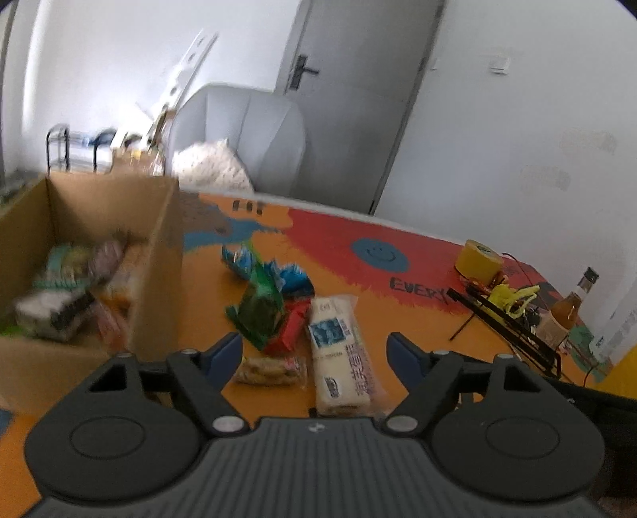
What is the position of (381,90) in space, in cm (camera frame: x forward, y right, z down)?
(158.8, 41.8, -110.7)

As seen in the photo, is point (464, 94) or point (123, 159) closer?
point (464, 94)

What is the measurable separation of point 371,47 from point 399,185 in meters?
0.906

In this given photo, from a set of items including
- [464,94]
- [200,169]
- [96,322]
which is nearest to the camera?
[96,322]

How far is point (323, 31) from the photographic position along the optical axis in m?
1.352

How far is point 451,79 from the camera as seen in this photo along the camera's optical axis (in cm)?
119.6

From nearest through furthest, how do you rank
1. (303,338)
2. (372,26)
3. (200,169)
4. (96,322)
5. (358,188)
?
(96,322) < (303,338) < (200,169) < (372,26) < (358,188)

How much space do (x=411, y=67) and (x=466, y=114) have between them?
704mm

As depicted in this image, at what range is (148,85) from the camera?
140.8 cm

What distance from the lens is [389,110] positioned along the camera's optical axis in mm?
1664

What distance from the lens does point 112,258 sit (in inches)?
8.57

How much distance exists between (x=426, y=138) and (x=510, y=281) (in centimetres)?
121.6

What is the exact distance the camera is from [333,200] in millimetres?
2014

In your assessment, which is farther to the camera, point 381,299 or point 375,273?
point 375,273

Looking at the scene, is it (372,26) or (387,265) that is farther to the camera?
(372,26)

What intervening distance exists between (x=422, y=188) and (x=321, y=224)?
117.6 cm

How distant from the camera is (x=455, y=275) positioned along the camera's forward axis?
44.8cm

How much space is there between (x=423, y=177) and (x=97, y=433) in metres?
1.614

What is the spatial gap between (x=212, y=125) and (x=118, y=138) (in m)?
0.959

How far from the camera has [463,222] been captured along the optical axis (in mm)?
1078

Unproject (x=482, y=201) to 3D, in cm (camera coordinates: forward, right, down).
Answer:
(97.3, 63.3, -24.7)

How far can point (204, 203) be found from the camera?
42.9cm

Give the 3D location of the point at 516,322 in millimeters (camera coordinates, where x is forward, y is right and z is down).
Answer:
(349, 290, 81)
